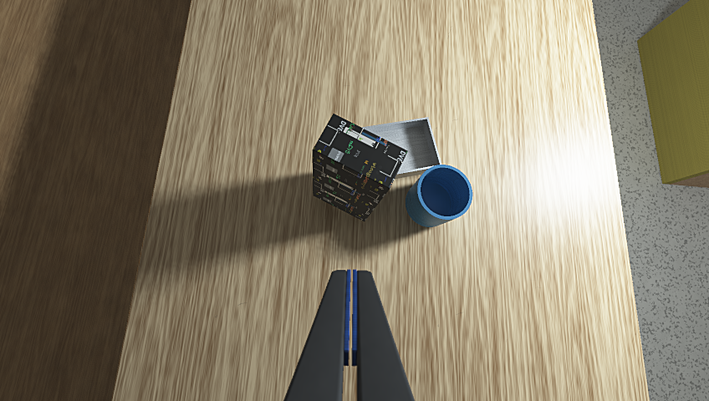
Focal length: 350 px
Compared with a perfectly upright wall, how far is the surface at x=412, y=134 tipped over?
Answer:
About 90°.
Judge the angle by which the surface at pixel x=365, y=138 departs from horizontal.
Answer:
About 0°.
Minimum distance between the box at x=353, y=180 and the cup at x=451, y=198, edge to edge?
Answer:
About 3.7 cm.
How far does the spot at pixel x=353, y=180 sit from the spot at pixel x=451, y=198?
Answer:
About 19.1 cm.
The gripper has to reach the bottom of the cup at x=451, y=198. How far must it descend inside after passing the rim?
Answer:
About 5.4 cm.
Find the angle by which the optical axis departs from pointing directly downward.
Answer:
About 15°.
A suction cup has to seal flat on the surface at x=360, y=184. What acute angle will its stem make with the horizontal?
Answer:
About 0°.
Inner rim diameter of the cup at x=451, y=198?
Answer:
About 5.9 cm.
